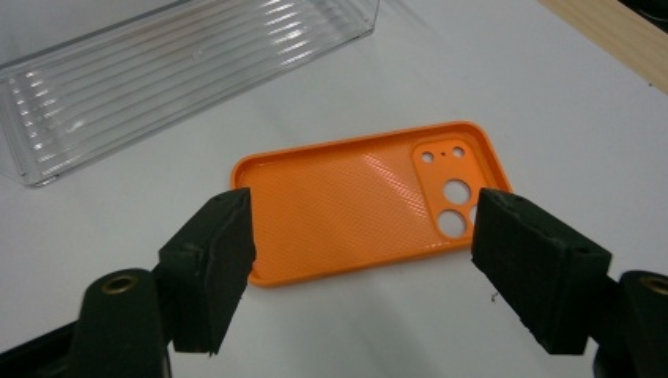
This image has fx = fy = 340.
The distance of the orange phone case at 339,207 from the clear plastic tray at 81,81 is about 19 centimetres.
